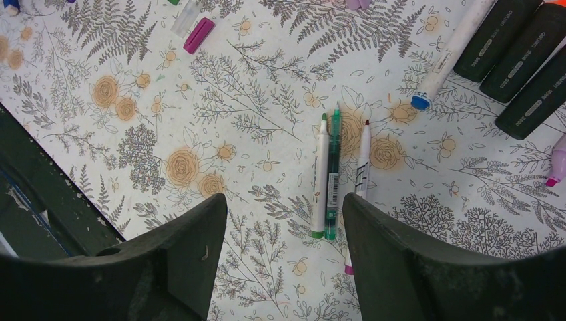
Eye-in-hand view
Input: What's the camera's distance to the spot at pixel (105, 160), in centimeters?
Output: 34.1 cm
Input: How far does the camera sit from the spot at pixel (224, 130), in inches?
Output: 11.8 in
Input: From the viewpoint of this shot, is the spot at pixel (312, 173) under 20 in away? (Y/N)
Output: Y
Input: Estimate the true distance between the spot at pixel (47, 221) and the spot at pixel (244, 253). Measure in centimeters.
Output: 26.9 cm
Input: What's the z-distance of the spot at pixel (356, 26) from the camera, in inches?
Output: 10.5 in
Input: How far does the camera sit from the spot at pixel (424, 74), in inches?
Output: 9.8 in
